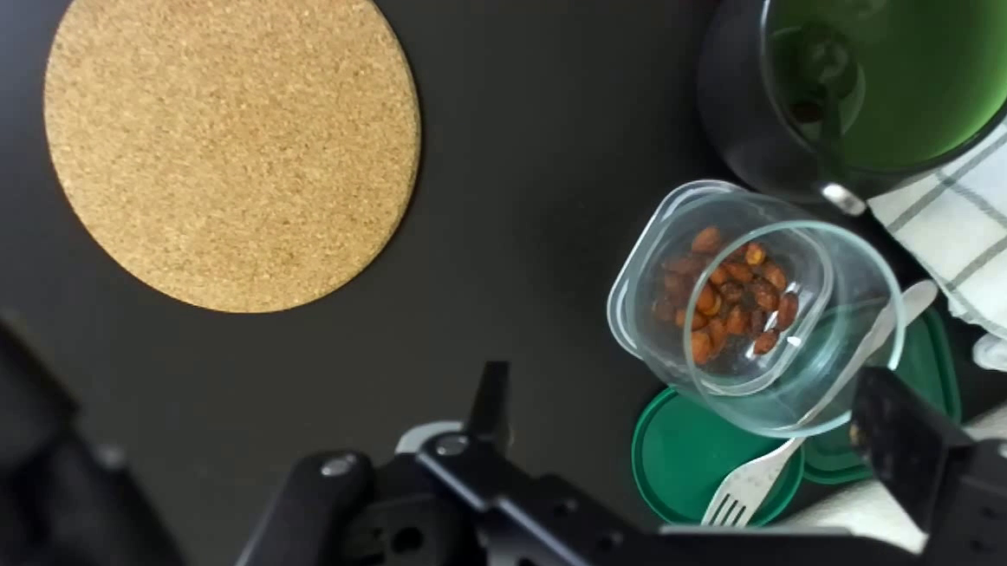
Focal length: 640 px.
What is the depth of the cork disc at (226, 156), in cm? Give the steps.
Physical span ≈ 18.7 cm
Endpoints: (49, 156), (419, 156)
Apparent span = 419 − 49 = 370 px
Distance = focal length × physical span / apparent span = 640 × 18.7 / 370 = 32.3 cm
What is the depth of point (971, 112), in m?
0.210
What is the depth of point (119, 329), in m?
0.343
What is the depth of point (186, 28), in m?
0.306
